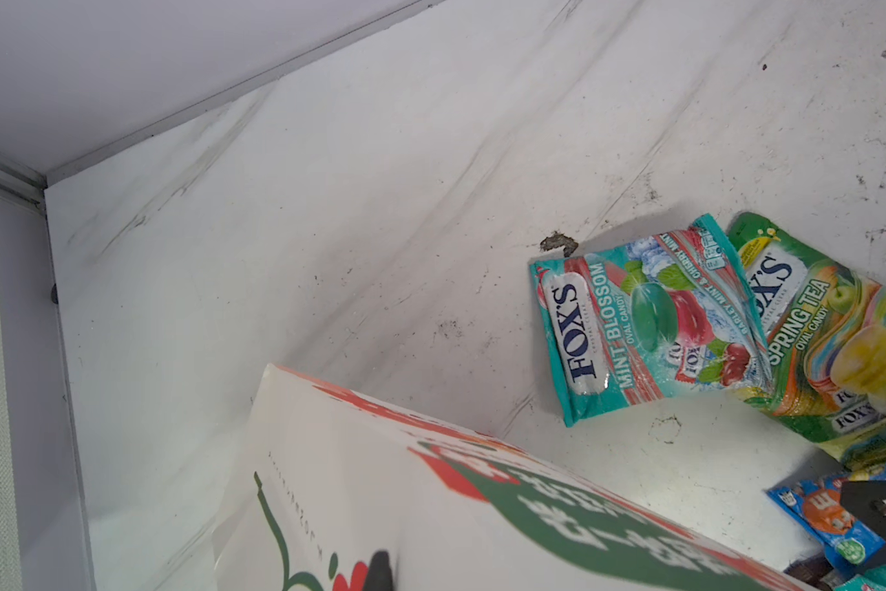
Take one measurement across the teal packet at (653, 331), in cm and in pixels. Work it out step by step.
Physical span ~ 11.7 cm
Edge pixels: (634, 241), (667, 396)
Span in pixels = sqrt((667 - 634)**2 + (396 - 241)**2) = 158 px
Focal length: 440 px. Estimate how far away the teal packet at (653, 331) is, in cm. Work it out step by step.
Distance = focal length * physical span / span in pixels = 440 * 11.7 / 158 = 32.6 cm
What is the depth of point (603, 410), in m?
0.343
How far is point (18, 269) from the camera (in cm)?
48.8
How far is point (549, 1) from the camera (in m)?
0.433
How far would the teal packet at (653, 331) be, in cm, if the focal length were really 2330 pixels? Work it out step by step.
Distance = focal length * physical span / span in pixels = 2330 * 11.7 / 158 = 172.5 cm
